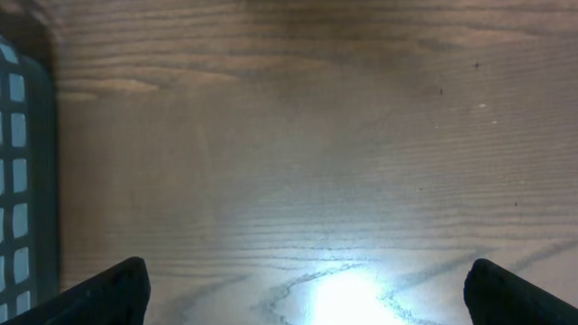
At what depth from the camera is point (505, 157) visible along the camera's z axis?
287 millimetres

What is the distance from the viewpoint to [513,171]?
0.286 meters

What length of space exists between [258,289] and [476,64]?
0.287 m

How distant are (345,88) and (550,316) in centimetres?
25.8

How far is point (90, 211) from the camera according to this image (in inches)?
13.11

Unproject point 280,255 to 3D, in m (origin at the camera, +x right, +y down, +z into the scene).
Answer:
(-0.008, 0.088, 0.314)

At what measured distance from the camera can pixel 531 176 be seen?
0.285m

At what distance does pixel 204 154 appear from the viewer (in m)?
0.318

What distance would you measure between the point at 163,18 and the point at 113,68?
0.068 m

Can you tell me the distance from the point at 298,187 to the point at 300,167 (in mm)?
18

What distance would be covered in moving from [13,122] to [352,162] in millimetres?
279

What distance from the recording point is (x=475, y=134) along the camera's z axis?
289 millimetres

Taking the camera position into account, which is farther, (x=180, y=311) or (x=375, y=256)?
(x=180, y=311)

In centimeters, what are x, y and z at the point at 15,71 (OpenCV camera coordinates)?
(-22.0, -7.3, 27.6)

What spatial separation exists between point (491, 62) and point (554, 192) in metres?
0.129

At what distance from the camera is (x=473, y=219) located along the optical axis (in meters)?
0.292

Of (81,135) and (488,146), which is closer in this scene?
(488,146)

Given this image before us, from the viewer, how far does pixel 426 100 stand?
0.961 feet

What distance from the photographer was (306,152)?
0.307 metres

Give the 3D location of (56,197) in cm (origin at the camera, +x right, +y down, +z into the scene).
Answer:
(-22.8, 3.4, 33.6)

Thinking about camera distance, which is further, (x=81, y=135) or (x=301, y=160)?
(x=81, y=135)
